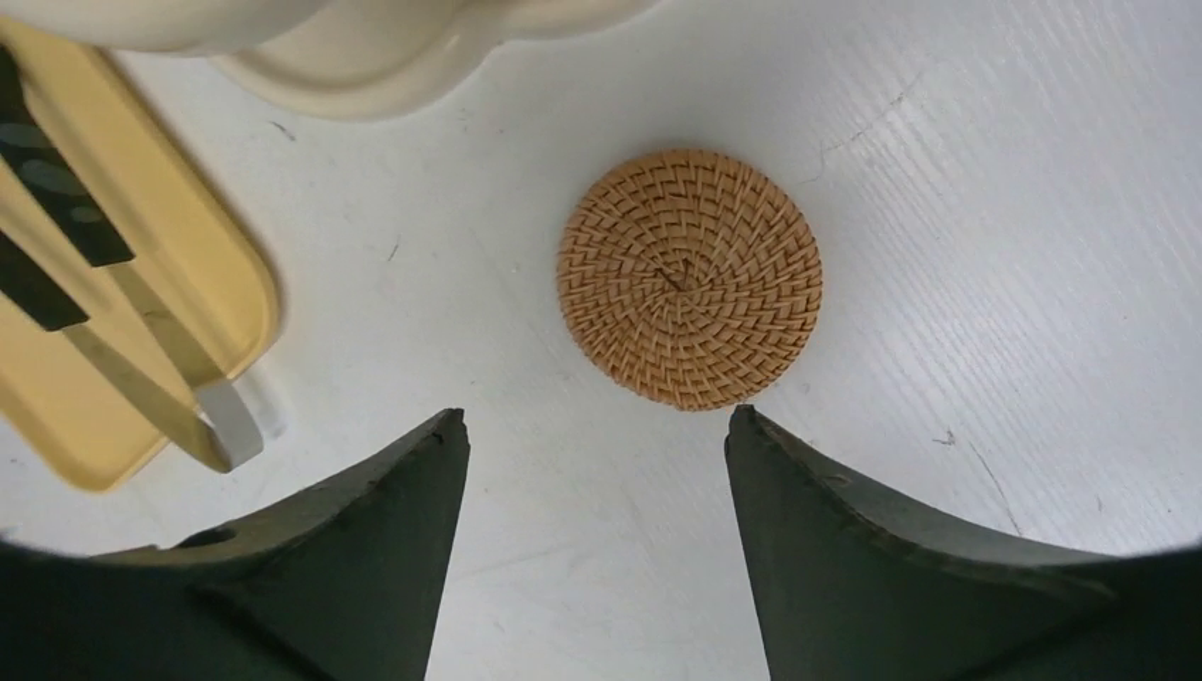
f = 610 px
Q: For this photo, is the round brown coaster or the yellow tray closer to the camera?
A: The round brown coaster.
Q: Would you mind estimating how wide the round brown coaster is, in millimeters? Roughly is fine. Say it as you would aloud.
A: Ninety-nine millimetres.
